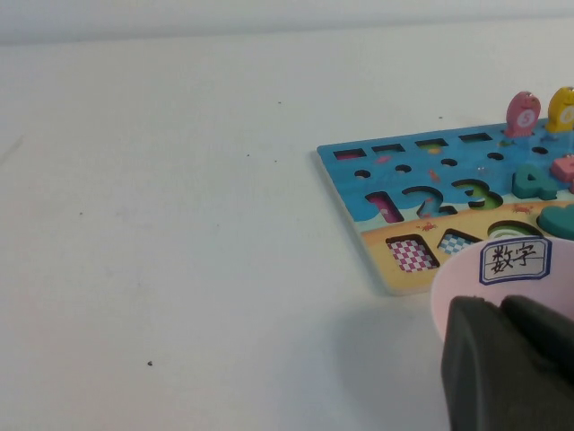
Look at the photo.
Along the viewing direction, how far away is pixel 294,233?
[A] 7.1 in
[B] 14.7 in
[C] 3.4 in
B
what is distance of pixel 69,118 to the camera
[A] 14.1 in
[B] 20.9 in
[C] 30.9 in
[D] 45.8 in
B
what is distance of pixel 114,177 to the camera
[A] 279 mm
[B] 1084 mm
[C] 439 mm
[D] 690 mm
C
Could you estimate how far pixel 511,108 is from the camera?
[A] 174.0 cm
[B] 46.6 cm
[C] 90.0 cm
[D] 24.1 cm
B
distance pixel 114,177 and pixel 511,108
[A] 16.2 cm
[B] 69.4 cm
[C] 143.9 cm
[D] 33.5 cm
D
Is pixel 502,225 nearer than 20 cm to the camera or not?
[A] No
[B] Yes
A
